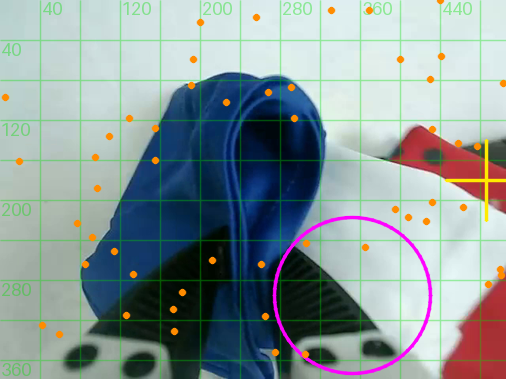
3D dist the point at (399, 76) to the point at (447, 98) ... 33 mm
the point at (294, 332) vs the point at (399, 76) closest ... the point at (294, 332)
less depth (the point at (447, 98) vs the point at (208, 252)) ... the point at (208, 252)
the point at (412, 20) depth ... 230 mm
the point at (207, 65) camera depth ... 244 mm
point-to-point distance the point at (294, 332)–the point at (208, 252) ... 43 mm
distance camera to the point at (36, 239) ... 258 mm
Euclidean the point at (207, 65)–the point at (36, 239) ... 175 mm
